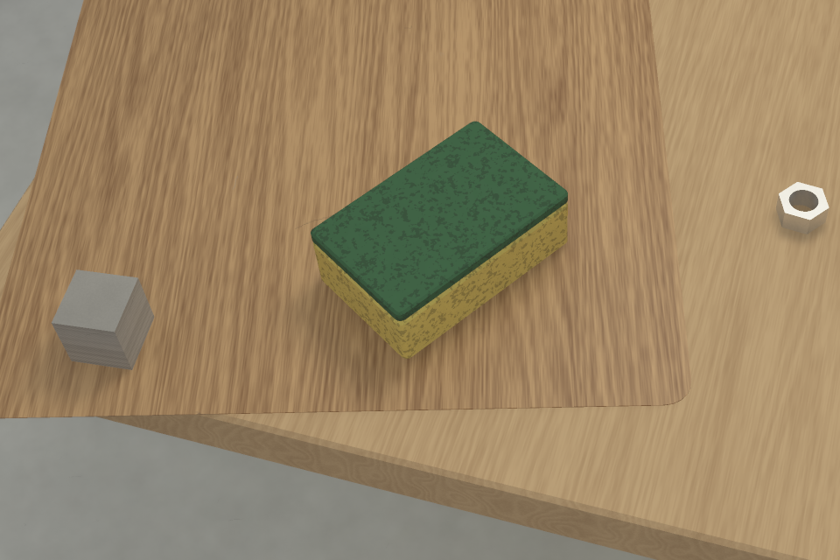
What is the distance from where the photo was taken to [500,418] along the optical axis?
536 mm

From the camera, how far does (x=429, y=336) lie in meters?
0.555

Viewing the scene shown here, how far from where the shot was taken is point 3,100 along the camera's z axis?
5.519ft

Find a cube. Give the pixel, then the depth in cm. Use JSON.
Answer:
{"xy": [103, 319], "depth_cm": 54.8}

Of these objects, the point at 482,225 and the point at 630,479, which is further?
the point at 482,225

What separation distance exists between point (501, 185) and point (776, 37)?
186 mm

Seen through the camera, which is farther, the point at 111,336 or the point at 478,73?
the point at 478,73

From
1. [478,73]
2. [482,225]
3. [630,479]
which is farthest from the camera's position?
[478,73]

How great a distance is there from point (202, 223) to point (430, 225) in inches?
4.72

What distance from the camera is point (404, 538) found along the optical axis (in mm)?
1262

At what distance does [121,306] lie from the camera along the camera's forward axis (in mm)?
552

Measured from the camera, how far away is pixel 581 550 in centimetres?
123.9

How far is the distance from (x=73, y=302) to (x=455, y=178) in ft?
0.557

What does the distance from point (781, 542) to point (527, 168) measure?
0.188 metres

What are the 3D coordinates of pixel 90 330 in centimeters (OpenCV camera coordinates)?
(-13.6, 2.1, 54.7)

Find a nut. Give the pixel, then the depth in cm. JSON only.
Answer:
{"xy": [806, 199], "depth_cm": 58.6}

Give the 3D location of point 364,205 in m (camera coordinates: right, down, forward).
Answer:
(-0.024, -0.032, 0.566)

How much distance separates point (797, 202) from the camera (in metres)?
0.589

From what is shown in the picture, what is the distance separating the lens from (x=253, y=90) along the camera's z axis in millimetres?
664
